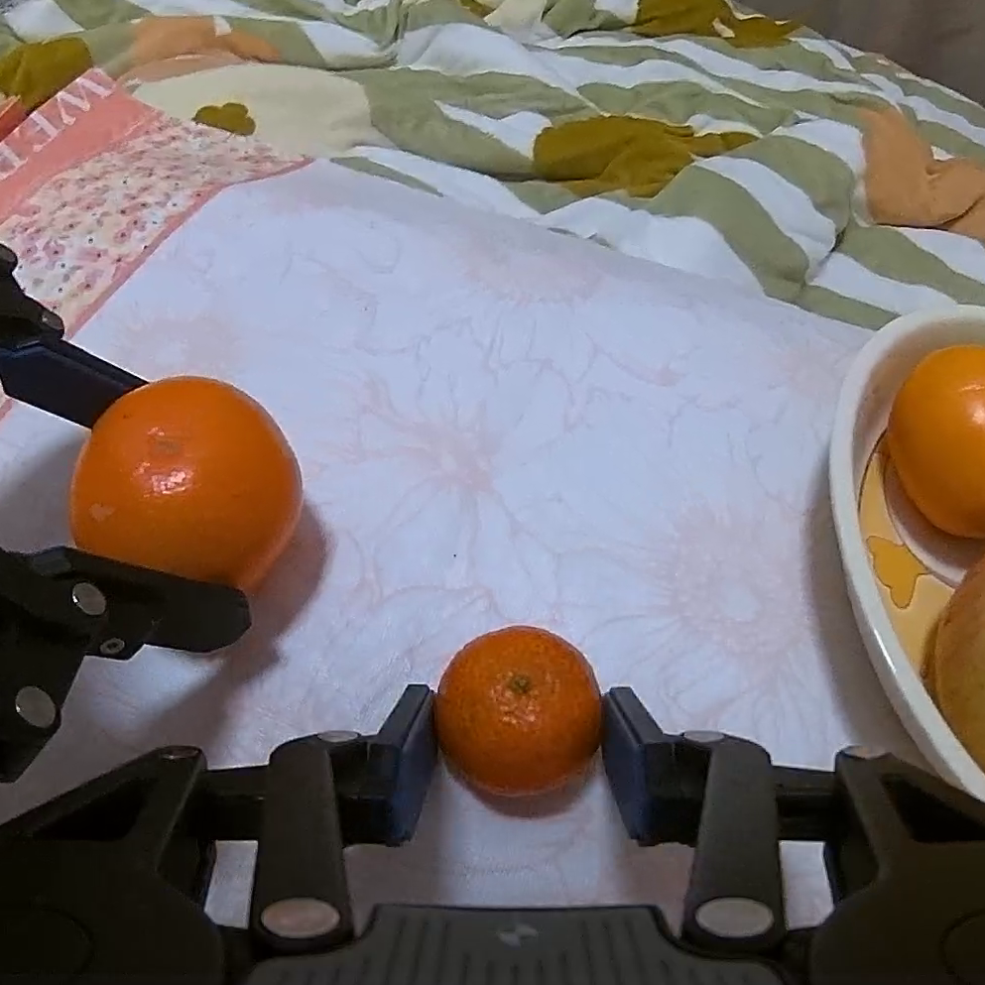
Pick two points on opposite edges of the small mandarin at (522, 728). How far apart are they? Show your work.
Actual span ≈ 3.6 cm
Endpoints: (496, 629), (540, 795)
Span in pixels = √((540 - 496)² + (795 - 629)²) = 172 px
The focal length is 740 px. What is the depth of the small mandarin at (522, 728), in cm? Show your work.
Depth = focal length · actual span / span in pixels = 740 · 3.6 / 172 = 15.5 cm
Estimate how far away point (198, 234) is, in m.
0.264
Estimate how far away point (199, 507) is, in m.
0.147
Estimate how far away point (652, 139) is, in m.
0.597
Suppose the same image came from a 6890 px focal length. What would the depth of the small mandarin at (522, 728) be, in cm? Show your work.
Depth = focal length · actual span / span in pixels = 6890 · 3.6 / 172 = 144.2 cm
